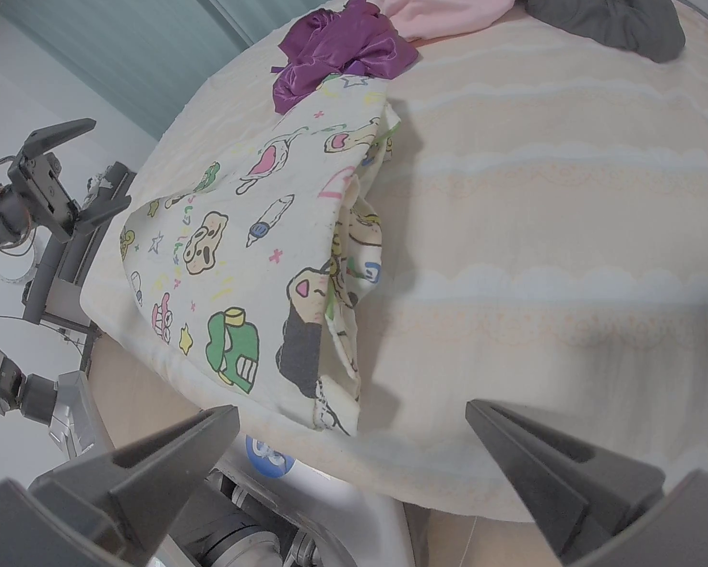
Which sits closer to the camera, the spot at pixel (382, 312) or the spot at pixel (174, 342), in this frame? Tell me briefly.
Looks like the spot at pixel (382, 312).
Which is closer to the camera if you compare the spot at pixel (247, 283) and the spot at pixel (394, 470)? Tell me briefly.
Going with the spot at pixel (394, 470).
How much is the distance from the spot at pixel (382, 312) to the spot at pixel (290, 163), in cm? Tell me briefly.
I get 11 centimetres.
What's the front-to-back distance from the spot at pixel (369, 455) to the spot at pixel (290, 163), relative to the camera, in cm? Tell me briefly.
The spot at pixel (290, 163) is 4 centimetres farther back.
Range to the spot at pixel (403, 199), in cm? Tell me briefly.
14 centimetres from the camera.
